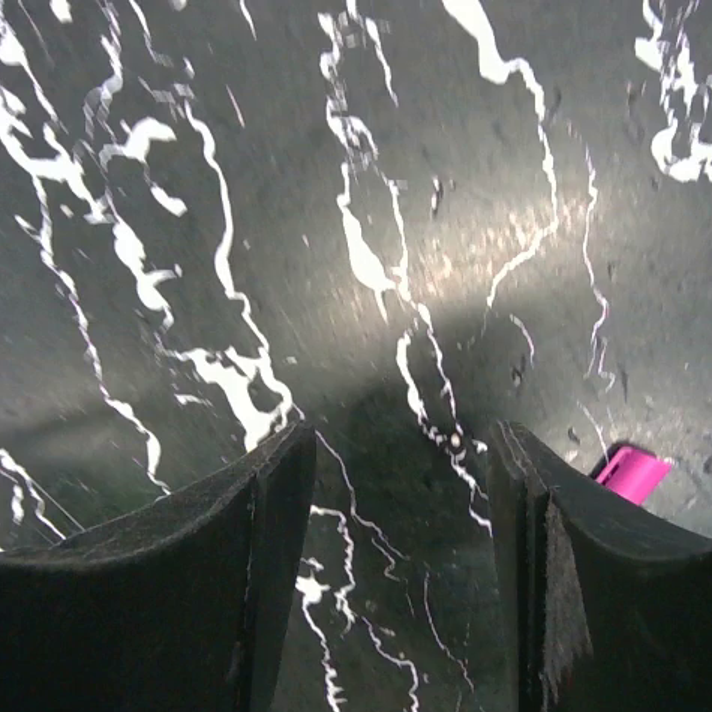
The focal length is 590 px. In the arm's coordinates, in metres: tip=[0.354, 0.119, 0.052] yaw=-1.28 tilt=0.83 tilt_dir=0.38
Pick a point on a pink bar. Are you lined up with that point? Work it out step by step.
Pink bar: pixel (633, 472)
Spot straight below the gripper: (415, 412)
Error right in the image ≈ 0.066 m
Error up in the image ≈ -0.017 m
Image right, in the arm's axes = (cos(yaw), sin(yaw)) = (cos(-1.28), sin(-1.28)) = (0.287, -0.958)
Image up, in the arm's axes = (-sin(yaw), cos(yaw)) = (0.958, 0.287)
Move = error right × image right + error up × image up = 0.066 × (0.287, -0.958) + (-0.017) × (0.958, 0.287) = (0.003, -0.068) m
Target = tip + move = (0.354, 0.119) + (0.003, -0.068) = (0.357, 0.051) m
Length of the move = √(0.003² + (-0.068)²) = 0.068 m
Lined up (within 0.02 m)? 0.068 ≥ 0.02, so no
